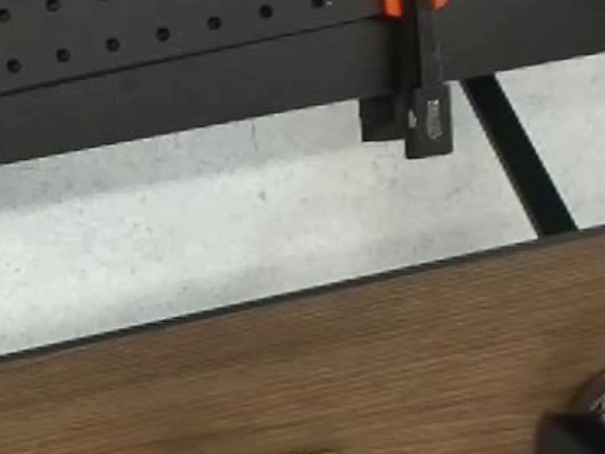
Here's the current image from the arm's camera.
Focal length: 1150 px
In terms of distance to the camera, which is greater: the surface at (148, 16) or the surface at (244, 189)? The surface at (244, 189).
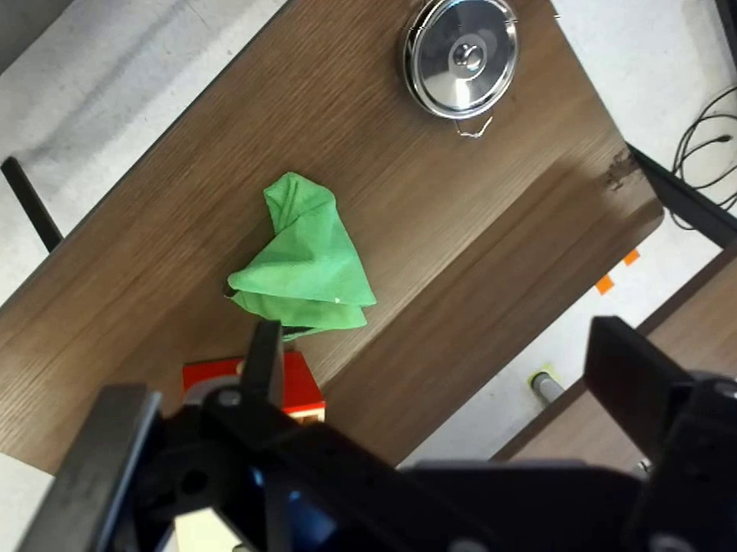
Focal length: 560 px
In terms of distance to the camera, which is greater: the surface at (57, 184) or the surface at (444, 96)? The surface at (57, 184).
